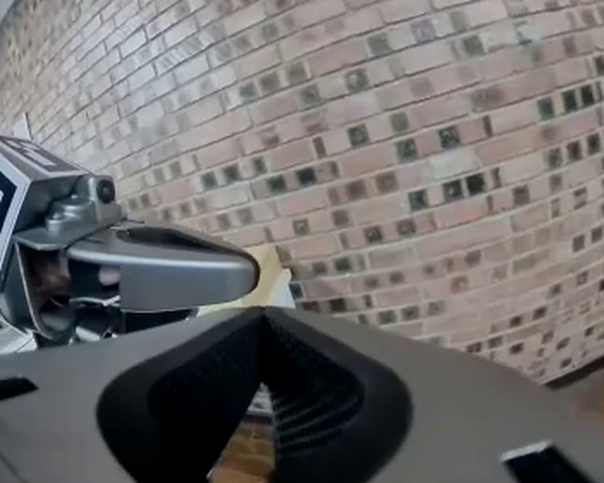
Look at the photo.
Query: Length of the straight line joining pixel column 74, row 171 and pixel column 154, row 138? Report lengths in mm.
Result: 627 mm
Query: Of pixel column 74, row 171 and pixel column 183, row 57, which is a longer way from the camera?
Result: pixel column 183, row 57
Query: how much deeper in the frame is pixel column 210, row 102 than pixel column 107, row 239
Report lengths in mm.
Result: 437 mm
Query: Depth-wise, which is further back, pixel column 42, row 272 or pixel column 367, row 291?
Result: pixel column 367, row 291
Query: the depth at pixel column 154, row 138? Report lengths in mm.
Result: 632 mm
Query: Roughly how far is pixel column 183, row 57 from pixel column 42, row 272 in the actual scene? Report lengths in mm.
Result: 671 mm
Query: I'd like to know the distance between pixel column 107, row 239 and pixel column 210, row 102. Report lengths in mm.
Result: 573 mm
